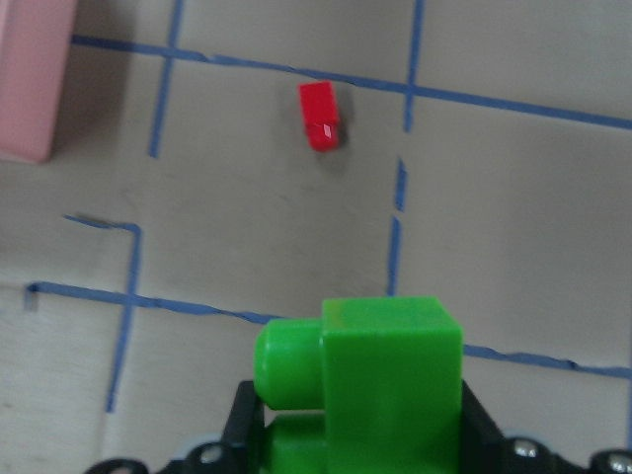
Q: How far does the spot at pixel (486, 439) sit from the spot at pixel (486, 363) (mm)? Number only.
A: 341
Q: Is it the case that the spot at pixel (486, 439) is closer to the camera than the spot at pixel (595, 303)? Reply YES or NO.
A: YES.
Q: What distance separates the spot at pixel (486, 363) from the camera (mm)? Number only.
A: 428
